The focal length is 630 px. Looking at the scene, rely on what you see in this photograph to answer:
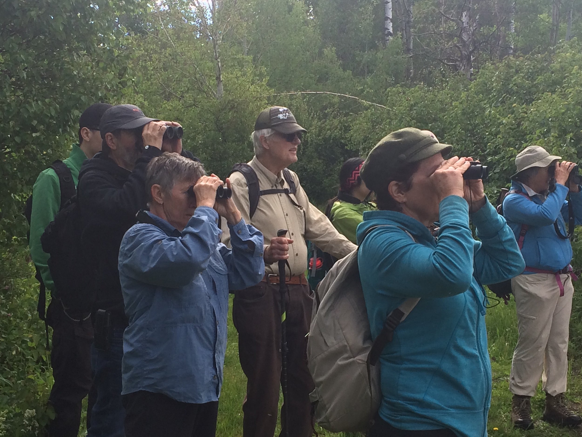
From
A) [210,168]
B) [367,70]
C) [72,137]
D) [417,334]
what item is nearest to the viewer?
[417,334]

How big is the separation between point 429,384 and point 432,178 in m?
0.71

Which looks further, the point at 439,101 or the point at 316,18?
the point at 316,18

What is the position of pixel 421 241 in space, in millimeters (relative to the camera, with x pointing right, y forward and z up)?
(473, 2289, -85)

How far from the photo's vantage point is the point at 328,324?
2.28 metres

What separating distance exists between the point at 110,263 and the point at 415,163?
1716 mm

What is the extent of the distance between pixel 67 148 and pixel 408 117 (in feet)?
29.5

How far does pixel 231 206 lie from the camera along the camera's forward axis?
3.05 m

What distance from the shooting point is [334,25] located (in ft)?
99.5

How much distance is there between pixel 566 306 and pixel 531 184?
101 cm

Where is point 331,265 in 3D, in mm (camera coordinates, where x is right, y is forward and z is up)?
(307, 4750, -353)

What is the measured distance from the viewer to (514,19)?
86.7ft

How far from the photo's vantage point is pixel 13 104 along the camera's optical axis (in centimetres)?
581

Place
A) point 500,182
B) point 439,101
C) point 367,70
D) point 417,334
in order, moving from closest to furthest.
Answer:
point 417,334
point 500,182
point 439,101
point 367,70

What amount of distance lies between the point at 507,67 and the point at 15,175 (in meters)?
9.61

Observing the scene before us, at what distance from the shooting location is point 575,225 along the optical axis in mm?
5285

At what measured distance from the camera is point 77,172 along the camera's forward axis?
401cm

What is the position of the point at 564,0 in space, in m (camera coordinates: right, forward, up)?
(11.18, 25.75, 8.91)

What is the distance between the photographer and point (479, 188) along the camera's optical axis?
8.02 ft

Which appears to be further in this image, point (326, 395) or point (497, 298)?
point (497, 298)

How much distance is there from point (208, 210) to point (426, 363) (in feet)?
3.64

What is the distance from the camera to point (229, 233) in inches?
127

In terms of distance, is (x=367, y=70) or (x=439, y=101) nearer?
(x=439, y=101)
